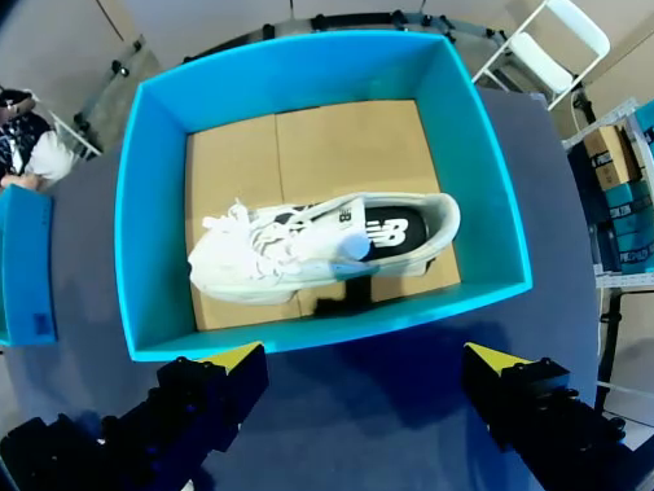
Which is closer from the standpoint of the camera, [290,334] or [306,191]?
[290,334]

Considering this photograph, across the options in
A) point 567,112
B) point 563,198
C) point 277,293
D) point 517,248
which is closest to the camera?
point 517,248

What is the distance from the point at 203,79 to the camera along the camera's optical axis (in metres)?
0.257

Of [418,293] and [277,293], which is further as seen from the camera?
[418,293]

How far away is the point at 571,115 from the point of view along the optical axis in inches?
49.64

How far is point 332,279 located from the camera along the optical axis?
0.235 m

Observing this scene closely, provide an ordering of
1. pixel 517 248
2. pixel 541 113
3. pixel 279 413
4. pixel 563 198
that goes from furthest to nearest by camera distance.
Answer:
pixel 541 113
pixel 563 198
pixel 279 413
pixel 517 248

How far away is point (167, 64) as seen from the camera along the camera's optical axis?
114.1 centimetres

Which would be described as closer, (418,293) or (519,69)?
(418,293)

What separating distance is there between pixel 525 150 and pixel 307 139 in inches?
14.37

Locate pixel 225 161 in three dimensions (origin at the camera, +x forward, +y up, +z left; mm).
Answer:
(352, 116, 144)

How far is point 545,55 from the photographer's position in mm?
853

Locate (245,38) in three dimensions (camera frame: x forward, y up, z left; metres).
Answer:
(1.314, 1.303, 0.574)

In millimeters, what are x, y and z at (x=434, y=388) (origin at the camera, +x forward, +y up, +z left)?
(310, -193, -139)

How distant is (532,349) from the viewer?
311mm

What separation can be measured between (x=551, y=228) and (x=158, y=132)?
1.956ft

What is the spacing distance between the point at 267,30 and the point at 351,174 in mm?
1535

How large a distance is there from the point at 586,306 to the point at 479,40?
2055 mm

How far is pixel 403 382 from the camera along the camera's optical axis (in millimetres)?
312

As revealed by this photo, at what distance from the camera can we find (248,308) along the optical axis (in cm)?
32.6

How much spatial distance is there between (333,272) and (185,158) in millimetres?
294

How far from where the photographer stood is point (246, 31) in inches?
46.77

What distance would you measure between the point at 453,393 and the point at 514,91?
6.212 ft
